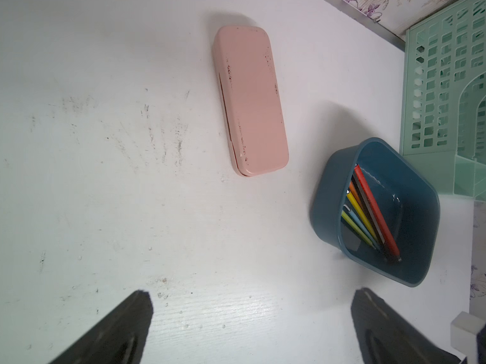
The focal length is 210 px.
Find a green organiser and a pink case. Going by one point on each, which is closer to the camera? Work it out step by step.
Green organiser: pixel (483, 51), depth ≈ 34.4 cm
Pink case: pixel (241, 48), depth ≈ 24.6 cm
Compare the depths: 24.6 < 34.4
Answer: pink case
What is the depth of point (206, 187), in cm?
25.8
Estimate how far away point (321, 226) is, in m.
0.300
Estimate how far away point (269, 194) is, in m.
0.297
